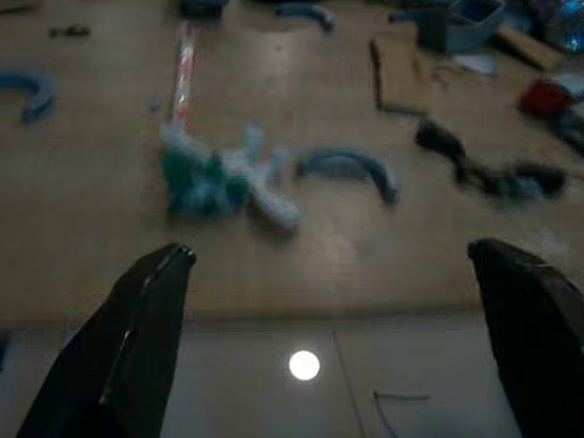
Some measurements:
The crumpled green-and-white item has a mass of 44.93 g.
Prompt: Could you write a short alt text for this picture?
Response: A blurry view between two dark gripper fingers of a wooden surface scattered with assorted small items.

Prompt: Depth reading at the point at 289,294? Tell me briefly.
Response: Around 0.222 m.

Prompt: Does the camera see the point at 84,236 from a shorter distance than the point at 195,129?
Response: yes

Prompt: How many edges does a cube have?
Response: Twelve edges

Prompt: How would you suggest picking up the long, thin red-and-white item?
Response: Grip it gently across its middle.

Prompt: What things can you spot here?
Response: I can see curved blue-grey pieces, a crumpled green-and-white item, a thin red-and-white stick, a flat tan piece, some dark tangled items and two dark gripper fingers.

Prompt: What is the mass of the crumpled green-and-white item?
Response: 44.93 g

